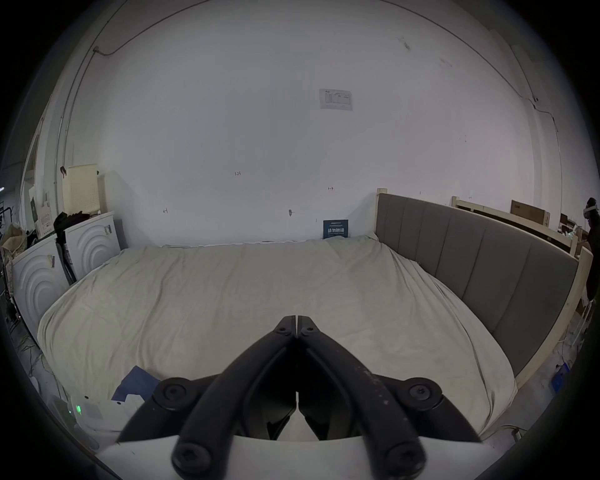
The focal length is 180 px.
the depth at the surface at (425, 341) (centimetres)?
Roughly 33.4 cm from the viewpoint.

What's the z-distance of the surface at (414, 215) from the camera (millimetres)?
Roughly 693 mm.

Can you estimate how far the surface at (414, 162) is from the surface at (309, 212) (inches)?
approx 35.9 in

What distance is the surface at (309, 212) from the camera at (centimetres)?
Maybe 118.6 cm.

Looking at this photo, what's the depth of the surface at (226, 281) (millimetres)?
I'd say 670 mm.

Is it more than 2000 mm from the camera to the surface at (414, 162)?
no

